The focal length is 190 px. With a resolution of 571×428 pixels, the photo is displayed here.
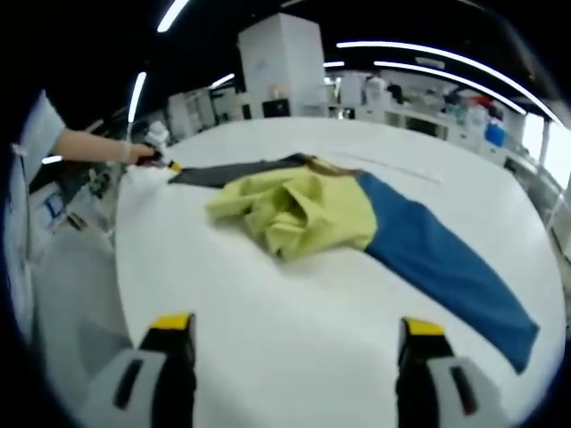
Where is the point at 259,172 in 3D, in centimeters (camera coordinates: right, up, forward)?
(-7.9, 13.1, 40.9)

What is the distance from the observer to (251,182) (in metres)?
0.276

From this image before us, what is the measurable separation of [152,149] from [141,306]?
496 mm

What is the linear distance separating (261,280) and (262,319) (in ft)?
0.151

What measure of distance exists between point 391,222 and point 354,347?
17.4cm

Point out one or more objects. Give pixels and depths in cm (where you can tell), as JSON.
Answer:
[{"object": "white table", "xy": [294, 285], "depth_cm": 18.5}, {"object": "blue sleeve", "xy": [446, 267], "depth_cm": 16.5}, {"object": "white cabinet", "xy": [285, 62]}, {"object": "dark grey sleeve", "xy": [227, 171], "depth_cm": 44.9}]

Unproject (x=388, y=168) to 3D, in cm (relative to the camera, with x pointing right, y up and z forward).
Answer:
(22.0, 14.4, 38.0)

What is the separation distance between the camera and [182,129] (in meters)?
4.475

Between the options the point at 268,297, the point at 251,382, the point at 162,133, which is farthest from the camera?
the point at 162,133

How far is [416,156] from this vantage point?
43.5 centimetres

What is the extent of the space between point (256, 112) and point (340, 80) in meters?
1.560

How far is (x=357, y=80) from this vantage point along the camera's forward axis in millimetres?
1693

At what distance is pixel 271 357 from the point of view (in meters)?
0.131

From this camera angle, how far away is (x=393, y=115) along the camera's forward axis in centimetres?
191.6

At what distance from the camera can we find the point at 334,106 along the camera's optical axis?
2.153m

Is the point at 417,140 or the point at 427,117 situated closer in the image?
the point at 417,140

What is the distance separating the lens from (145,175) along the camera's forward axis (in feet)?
2.249

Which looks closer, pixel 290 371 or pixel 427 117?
pixel 290 371
